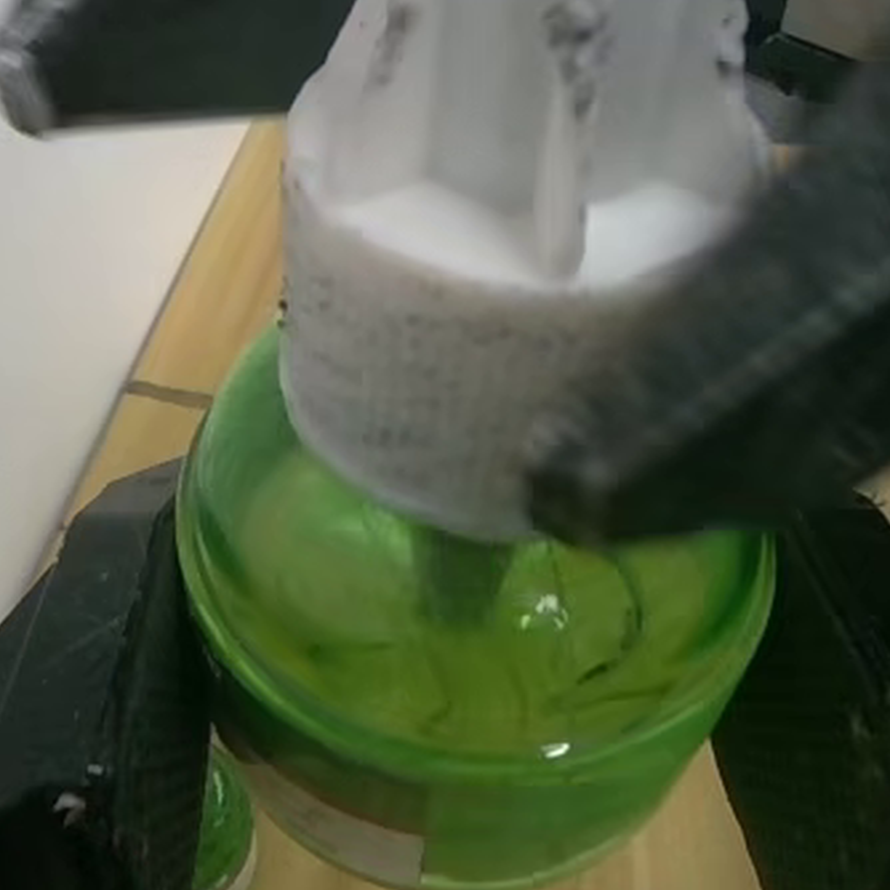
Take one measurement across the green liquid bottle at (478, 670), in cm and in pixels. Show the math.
Actual size ≈ 3.6 cm
Edge pixels: (179, 545), (687, 758)
Apparent size = sqrt((687 - 179)^2 + (758 - 545)^2) = 551 px
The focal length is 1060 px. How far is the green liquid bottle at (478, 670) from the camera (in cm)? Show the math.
Depth = focal length * actual size / apparent size = 1060 * 3.6 / 551 = 6.9 cm
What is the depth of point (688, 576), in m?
0.07
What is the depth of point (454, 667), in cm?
6.4
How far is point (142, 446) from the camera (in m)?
0.38
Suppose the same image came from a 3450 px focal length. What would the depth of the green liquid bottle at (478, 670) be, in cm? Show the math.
Depth = focal length * actual size / apparent size = 3450 * 3.6 / 551 = 22.5 cm
